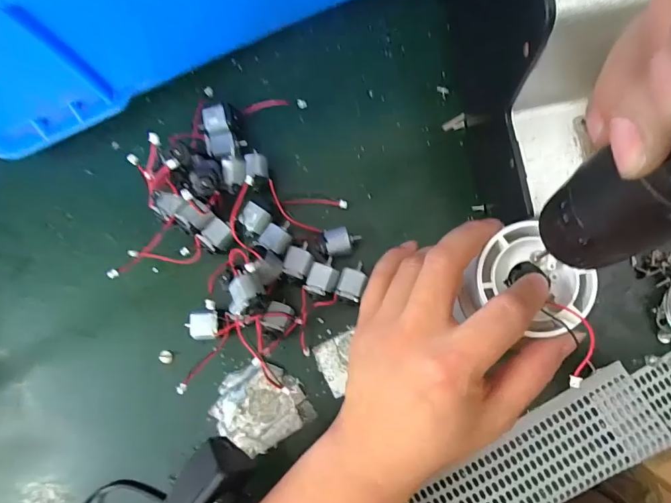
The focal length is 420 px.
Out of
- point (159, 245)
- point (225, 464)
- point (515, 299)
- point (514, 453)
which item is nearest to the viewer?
point (515, 299)

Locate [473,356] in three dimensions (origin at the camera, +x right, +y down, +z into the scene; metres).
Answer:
(0.054, 0.041, 0.161)

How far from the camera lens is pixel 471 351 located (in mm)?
162

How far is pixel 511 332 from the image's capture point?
0.528 ft

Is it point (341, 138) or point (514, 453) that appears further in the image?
point (341, 138)

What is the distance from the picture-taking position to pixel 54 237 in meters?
0.31

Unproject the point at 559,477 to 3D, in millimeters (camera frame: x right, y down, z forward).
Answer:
(135, 137, 241)

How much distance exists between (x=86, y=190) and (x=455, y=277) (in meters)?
0.27

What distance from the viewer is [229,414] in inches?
10.80

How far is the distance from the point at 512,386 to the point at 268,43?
0.932 feet

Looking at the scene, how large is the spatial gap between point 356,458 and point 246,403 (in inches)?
4.21

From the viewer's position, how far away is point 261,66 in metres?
0.32

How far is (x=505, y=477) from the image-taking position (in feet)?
0.81

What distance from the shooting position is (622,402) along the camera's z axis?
0.802ft

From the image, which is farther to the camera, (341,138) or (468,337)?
(341,138)

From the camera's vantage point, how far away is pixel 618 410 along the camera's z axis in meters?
0.24

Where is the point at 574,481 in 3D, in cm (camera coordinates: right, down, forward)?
(14.3, 13.8, 23.8)

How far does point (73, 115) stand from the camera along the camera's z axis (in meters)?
0.30

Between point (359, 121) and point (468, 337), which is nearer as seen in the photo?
point (468, 337)

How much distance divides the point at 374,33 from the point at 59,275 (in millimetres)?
284

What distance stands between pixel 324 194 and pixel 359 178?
2.7 cm

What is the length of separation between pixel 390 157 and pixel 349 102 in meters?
0.05

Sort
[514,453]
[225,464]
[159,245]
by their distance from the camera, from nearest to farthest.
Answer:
[225,464] < [514,453] < [159,245]
